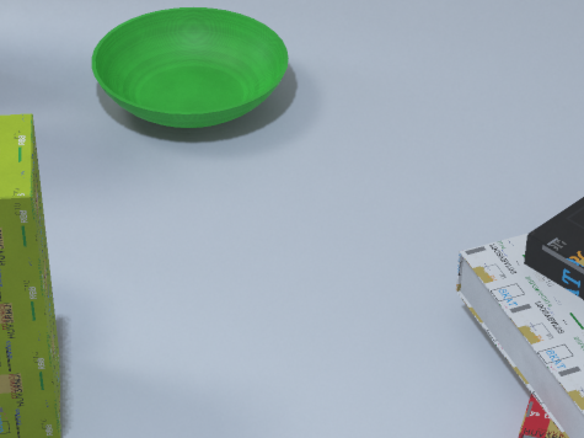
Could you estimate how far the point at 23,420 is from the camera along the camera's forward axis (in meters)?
0.961

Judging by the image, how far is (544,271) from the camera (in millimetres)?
1019

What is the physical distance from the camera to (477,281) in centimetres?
102.9

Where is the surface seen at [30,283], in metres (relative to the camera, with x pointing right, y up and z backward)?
(-0.138, -0.034, -0.901)

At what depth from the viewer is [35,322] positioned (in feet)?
3.013

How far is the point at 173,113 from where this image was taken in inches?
46.28

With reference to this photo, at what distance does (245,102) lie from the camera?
3.893ft

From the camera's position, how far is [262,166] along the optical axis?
118.7 cm

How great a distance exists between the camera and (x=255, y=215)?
1.144m

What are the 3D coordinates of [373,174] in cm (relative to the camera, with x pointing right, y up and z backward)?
(5.6, 3.1, -118.1)

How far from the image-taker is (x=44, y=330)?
0.922m
